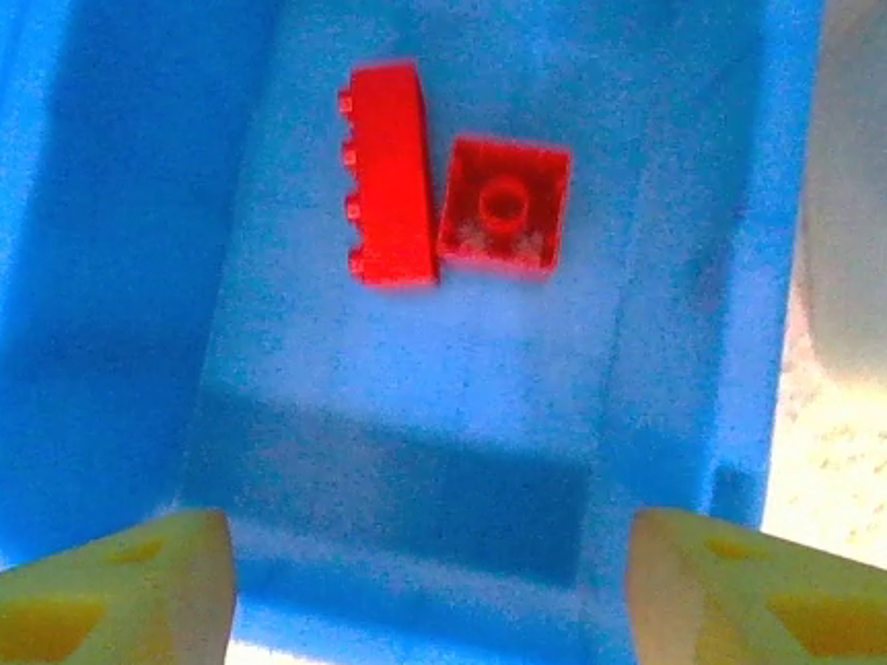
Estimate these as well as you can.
Question: Give an estimate of the overall length of the red lego near column 383, row 151.
(A) 63 millimetres
(B) 32 millimetres
Answer: (A) 63 millimetres

Question: Would the red lego near column 383, row 151 go between two walls 40 millimetres apart?
(A) No
(B) Yes
Answer: (B) Yes

